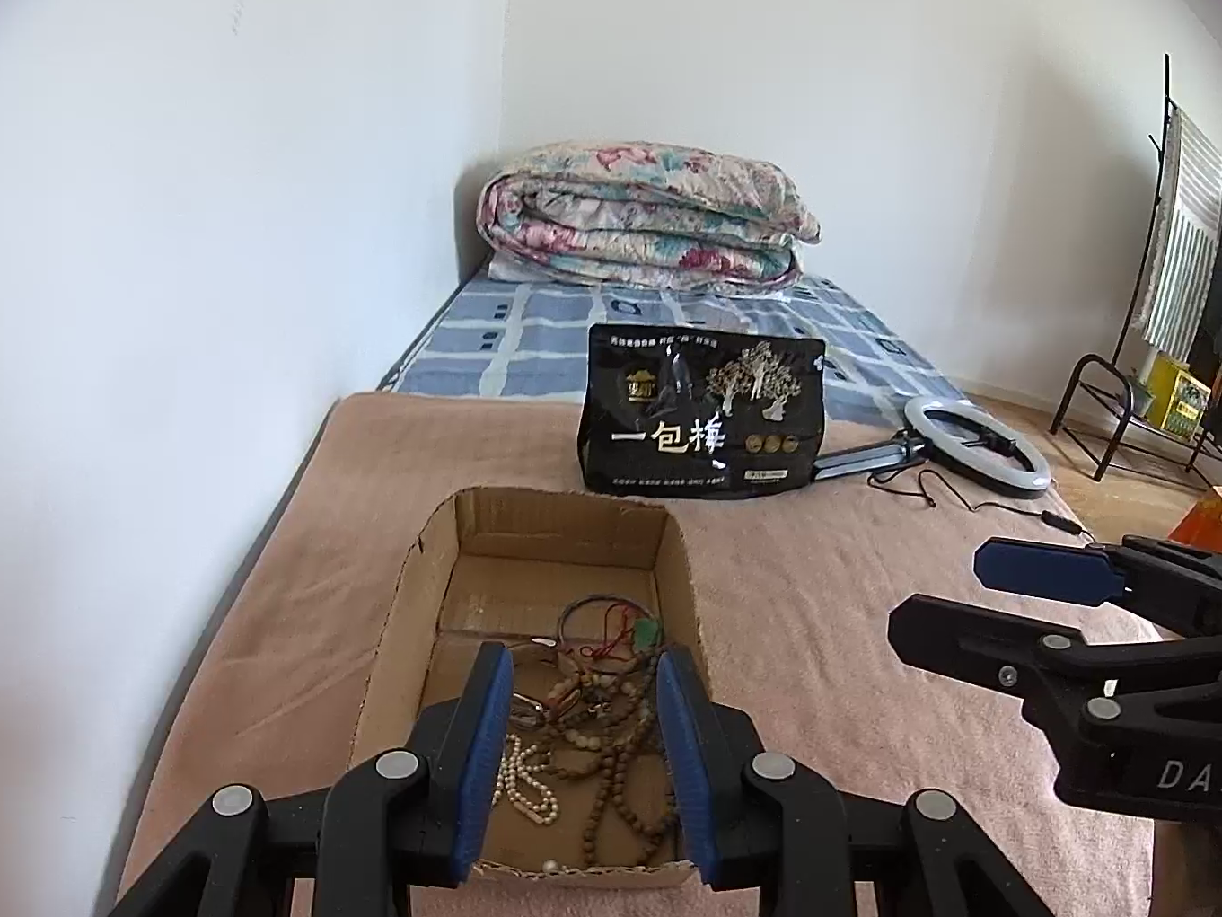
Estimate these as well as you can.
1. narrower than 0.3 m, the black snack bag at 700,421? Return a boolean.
True
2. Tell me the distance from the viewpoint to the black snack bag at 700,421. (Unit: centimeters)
48.9 cm
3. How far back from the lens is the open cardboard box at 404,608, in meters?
0.317 m
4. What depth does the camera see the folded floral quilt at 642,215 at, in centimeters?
102.8 cm
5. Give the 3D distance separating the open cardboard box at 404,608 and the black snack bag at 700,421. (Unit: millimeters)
309 mm
